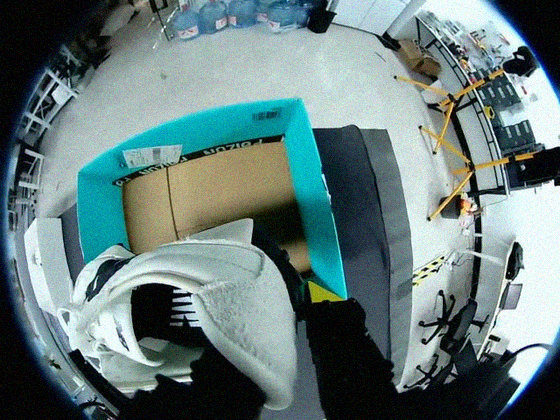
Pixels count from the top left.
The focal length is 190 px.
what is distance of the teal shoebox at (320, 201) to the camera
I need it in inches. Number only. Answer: 9.3
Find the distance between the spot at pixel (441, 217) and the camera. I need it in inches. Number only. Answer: 55.0
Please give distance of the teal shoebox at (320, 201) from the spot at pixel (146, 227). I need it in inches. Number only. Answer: 13.9
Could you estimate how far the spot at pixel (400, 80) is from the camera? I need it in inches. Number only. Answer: 55.1
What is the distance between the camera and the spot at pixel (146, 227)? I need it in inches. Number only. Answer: 11.7
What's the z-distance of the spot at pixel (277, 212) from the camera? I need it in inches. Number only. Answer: 13.8
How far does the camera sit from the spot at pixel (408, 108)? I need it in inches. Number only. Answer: 54.3
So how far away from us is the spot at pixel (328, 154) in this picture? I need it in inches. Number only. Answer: 15.0
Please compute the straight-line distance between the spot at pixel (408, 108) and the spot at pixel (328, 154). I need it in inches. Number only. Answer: 69.6
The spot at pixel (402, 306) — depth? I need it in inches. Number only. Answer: 16.4
